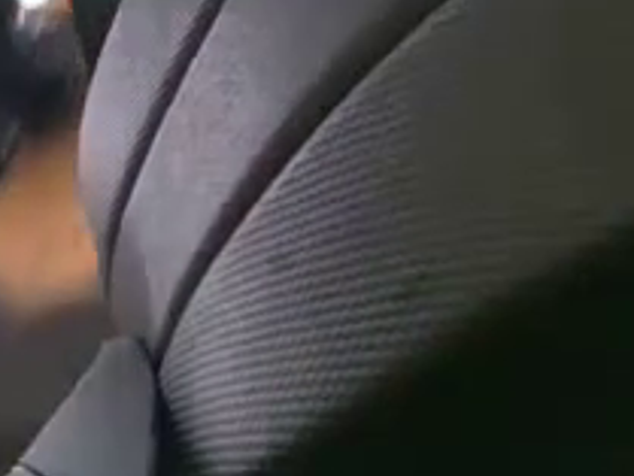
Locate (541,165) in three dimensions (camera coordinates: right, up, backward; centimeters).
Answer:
(1.5, 0.5, -7.2)

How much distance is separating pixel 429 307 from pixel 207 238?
0.025 meters

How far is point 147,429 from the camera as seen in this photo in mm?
82

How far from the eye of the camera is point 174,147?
9.7 centimetres

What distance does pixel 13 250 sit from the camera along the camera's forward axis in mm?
669

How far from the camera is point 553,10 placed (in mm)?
76

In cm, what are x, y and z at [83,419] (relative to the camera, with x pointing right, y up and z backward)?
(-2.0, -1.5, -8.2)

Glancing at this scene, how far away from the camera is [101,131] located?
114 mm

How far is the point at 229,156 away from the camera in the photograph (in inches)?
3.52

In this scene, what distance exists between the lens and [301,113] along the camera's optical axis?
84 millimetres

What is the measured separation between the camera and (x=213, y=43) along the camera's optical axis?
9.4 cm

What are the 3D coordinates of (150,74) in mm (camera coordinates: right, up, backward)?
(-18, 17, -103)

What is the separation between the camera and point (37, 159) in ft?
2.382

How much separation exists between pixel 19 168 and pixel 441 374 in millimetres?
699

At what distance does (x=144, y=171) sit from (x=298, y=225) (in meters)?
0.027

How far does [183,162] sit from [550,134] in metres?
0.036

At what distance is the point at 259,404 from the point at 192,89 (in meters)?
0.033
